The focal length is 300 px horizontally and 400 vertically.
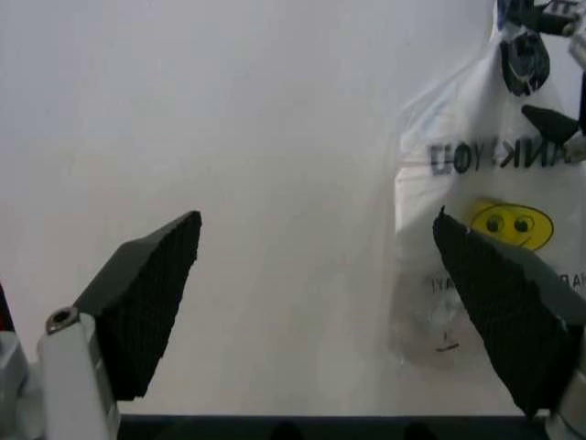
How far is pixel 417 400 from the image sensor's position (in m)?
0.56

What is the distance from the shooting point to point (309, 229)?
0.47 metres

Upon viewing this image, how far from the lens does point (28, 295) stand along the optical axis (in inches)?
19.42

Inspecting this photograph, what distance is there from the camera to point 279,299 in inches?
19.64

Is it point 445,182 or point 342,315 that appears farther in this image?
point 342,315

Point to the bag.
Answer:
(478, 225)

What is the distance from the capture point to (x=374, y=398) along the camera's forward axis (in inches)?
21.86

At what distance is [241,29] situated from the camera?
39.3 centimetres

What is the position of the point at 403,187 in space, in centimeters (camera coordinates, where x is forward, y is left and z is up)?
(41.5, -15.7, 3.7)

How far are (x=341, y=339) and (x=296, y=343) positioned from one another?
0.08 meters

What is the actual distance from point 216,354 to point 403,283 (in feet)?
1.08

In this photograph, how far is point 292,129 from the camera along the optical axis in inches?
16.85

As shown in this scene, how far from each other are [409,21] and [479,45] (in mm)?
100

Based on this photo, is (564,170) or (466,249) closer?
(466,249)

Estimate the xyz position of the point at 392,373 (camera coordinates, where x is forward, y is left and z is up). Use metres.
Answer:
(0.538, -0.184, -0.205)

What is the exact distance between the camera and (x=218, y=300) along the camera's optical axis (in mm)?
499

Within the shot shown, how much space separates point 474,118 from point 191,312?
1.583 feet

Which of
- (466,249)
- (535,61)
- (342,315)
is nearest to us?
(466,249)
